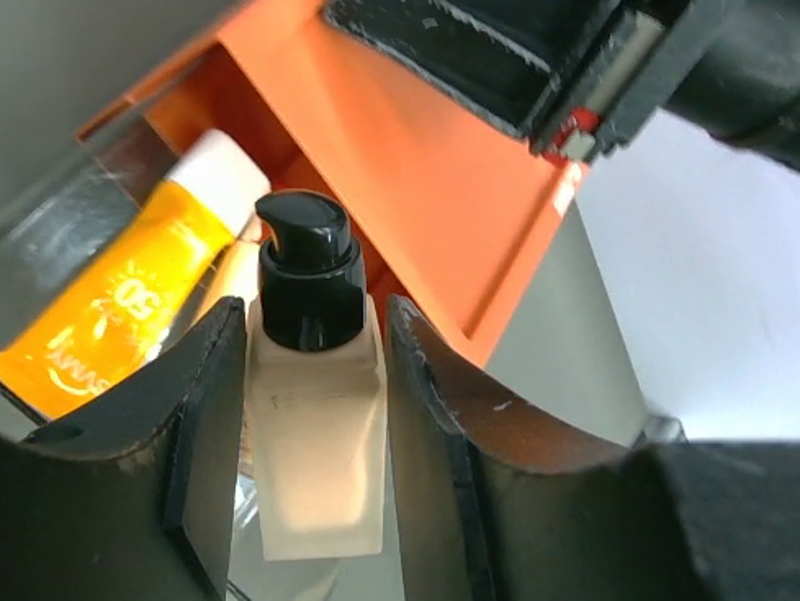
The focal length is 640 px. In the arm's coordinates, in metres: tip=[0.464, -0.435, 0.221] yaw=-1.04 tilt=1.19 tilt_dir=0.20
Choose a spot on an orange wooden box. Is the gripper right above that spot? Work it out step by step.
Orange wooden box: pixel (457, 210)
Spot straight below the gripper: (315, 311)
Error right in the picture ≈ 0.110 m
Error up in the picture ≈ 0.048 m
Picture right, in the arm's axes = (cos(yaw), sin(yaw)) = (cos(-1.04), sin(-1.04)) = (0.506, -0.862)
Picture up, in the arm's axes = (-sin(yaw), cos(yaw)) = (0.862, 0.506)
Move = error right × picture right + error up × picture up = 0.110 × (0.506, -0.862) + 0.048 × (0.862, 0.506) = (0.097, -0.071) m
Target = tip + move = (0.464, -0.435) + (0.097, -0.071) = (0.561, -0.506) m
Length of the move = √(0.097² + (-0.071)²) = 0.120 m
Lined up (within 0.02 m)? 0.120 ≥ 0.02, so no
